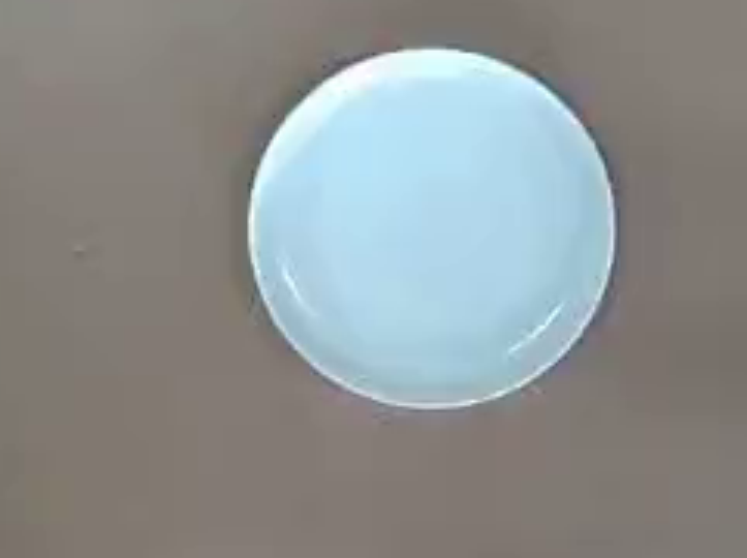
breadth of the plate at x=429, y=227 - 18.8 cm
